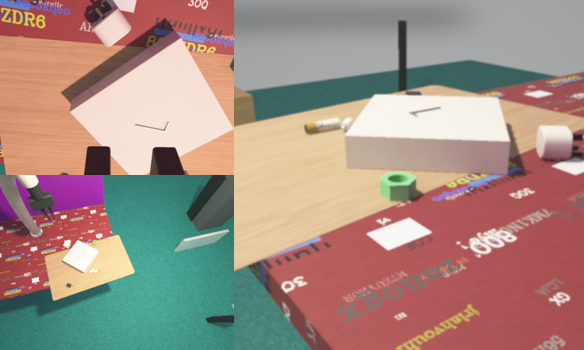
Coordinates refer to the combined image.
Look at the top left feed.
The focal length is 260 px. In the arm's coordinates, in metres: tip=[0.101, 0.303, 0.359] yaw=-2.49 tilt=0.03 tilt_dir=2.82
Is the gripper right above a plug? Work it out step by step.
Plug: at (110, 24)
Where the gripper would land: (112, 20)
Offset right in the picture ~ -0.003 m
Offset up in the picture ~ -0.004 m
Picture right, in the arm's axes = (cos(yaw), sin(yaw)) = (cos(-2.49), sin(-2.49)) = (-0.795, -0.606)
Picture up, in the arm's axes = (-sin(yaw), cos(yaw)) = (0.606, -0.795)
Move = offset right * picture right + offset up * picture up = -0.003 * (-0.795, -0.606) + (-0.004) * (0.606, -0.795) = (0.000, 0.005) m
Target = tip + move = (0.101, 0.303) + (0.000, 0.005) = (0.101, 0.308) m
Distance to move = sqrt(0.000**2 + 0.005**2) = 0.005 m
Lined up (within 0.02 m)? 0.005 < 0.02, so yes
